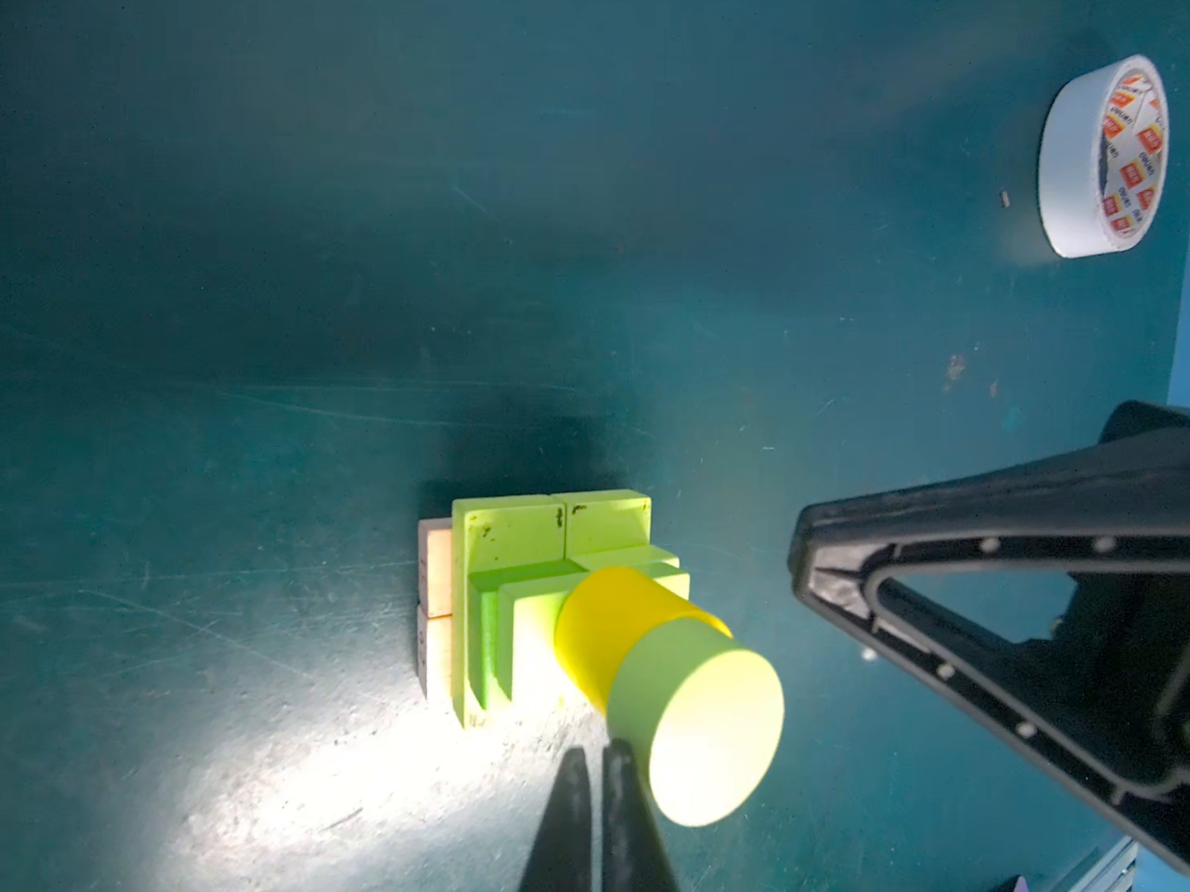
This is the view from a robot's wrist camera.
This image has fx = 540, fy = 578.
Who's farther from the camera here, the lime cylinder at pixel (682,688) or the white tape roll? The white tape roll
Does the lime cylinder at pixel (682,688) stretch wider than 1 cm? Yes
